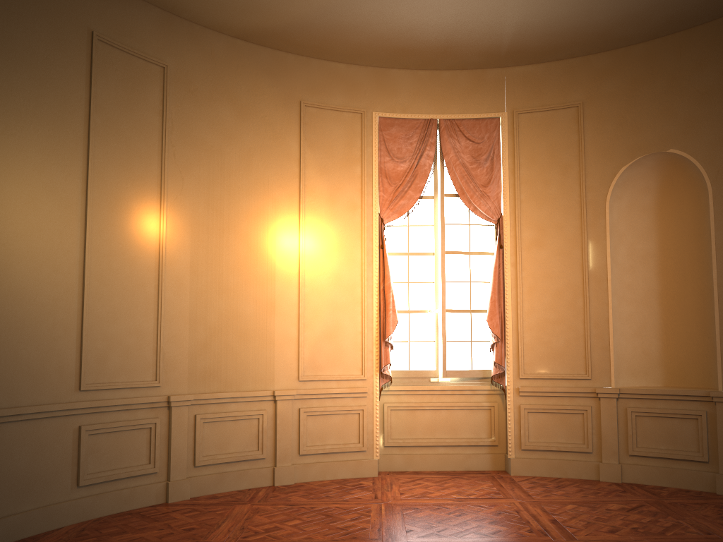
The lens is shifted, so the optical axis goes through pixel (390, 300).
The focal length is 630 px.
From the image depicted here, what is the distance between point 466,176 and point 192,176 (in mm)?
2775

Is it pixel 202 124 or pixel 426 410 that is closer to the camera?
pixel 202 124

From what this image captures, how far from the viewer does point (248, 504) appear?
517 centimetres

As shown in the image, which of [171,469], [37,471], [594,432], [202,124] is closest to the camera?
[37,471]

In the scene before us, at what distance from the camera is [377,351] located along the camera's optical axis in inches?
252

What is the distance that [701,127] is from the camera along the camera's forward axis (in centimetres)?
576

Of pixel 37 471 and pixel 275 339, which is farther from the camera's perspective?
pixel 275 339

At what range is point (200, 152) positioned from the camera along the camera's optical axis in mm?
5698

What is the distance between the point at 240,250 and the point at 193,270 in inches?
19.9

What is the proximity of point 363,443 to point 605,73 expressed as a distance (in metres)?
4.45

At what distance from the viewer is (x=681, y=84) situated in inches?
232

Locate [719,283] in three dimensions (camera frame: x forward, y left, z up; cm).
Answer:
(558, -293, 15)

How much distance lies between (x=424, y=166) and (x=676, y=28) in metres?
2.69

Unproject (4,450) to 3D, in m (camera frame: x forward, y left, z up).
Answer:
(4.17, 2.57, -1.00)

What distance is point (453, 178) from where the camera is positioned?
21.8 feet

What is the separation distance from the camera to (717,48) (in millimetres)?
5700

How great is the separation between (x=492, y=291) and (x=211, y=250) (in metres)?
2.79

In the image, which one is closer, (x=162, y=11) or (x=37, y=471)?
(x=37, y=471)

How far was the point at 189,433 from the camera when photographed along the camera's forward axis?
546 centimetres

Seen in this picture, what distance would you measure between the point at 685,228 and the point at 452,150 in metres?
2.46

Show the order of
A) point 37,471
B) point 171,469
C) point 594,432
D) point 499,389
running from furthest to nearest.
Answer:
point 499,389 > point 594,432 > point 171,469 > point 37,471

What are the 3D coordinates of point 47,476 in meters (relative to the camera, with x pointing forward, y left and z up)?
(4.46, 2.44, -1.26)

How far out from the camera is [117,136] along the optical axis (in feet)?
16.7
